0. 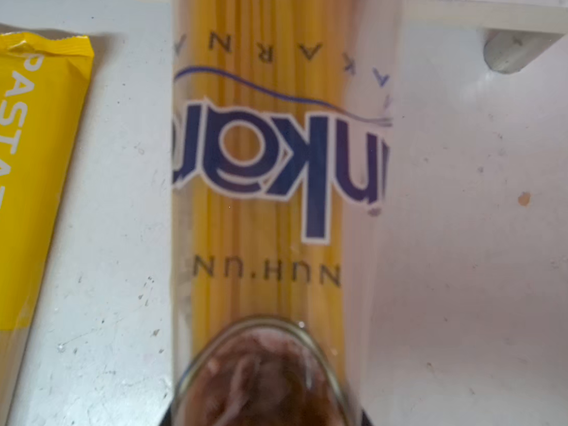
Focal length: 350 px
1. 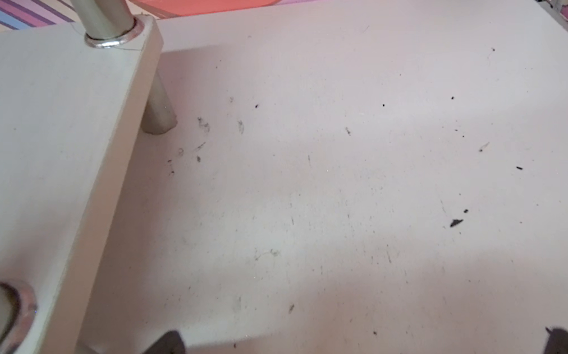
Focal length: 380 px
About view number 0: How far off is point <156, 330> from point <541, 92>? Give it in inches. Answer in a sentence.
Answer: The real-world distance between point <541, 92> and point <156, 330> is approximately 10.1 inches.
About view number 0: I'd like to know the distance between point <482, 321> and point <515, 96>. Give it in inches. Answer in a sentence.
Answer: Point <515, 96> lies at a distance from point <482, 321> of about 4.8 inches.
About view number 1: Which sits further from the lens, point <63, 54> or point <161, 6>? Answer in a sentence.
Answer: Of the two, point <161, 6> and point <63, 54>, the farther is point <161, 6>.
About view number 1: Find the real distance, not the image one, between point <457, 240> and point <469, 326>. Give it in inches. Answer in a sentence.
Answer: The vector from point <457, 240> to point <469, 326> has a length of 1.6 inches.
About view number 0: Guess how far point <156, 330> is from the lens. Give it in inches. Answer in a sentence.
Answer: The camera is separated from point <156, 330> by 7.6 inches.
